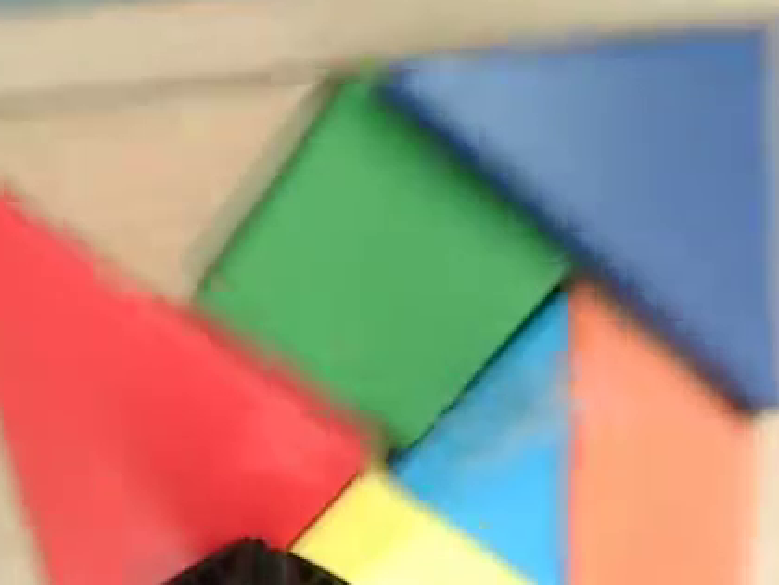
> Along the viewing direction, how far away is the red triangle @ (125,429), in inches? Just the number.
4.5
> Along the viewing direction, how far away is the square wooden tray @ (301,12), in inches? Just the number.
3.9
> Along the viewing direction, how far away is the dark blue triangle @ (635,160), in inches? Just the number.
3.9
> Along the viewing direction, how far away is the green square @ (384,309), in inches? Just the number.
4.3
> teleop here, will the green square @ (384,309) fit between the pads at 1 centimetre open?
no
